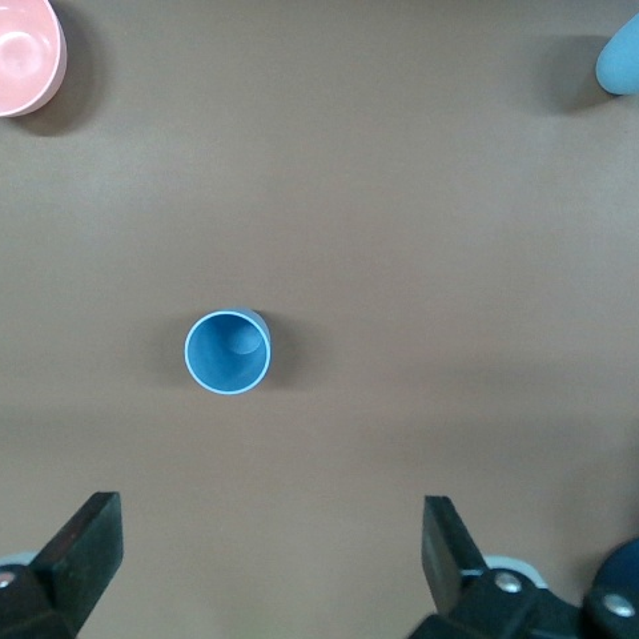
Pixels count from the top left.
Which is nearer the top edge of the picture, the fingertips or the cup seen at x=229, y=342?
The cup seen at x=229, y=342

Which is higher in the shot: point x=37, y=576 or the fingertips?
The fingertips

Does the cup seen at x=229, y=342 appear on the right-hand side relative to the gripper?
No

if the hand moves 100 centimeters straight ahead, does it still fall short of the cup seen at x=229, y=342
No

